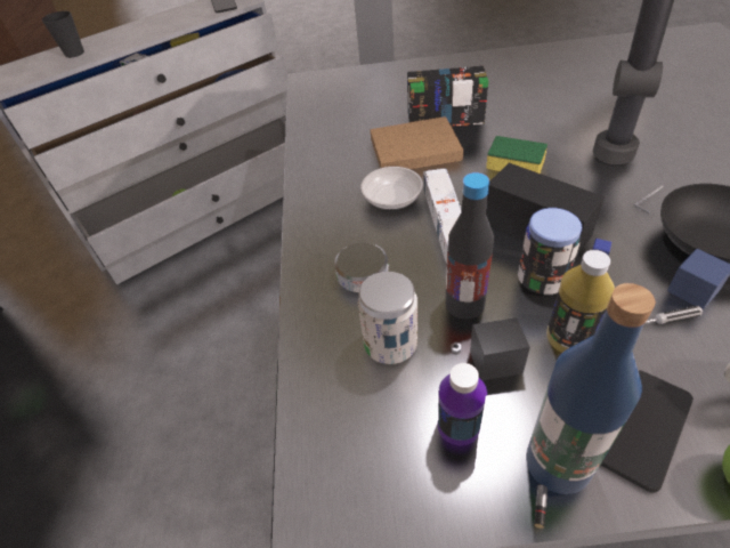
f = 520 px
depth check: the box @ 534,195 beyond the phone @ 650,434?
Yes.

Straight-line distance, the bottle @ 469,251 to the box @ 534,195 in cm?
21.9 cm.

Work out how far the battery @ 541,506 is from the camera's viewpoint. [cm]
57.5 cm.

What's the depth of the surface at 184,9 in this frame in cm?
175.7 cm.

